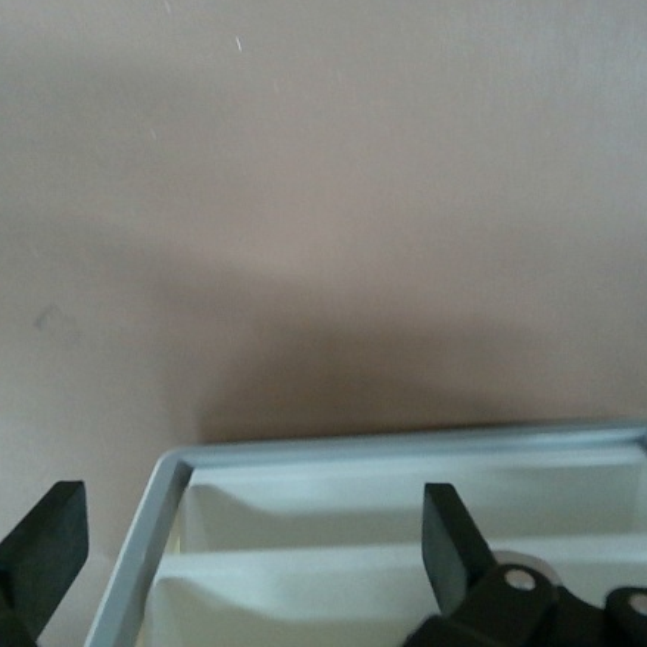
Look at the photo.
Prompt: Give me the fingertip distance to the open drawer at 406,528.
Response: ~19.1 cm

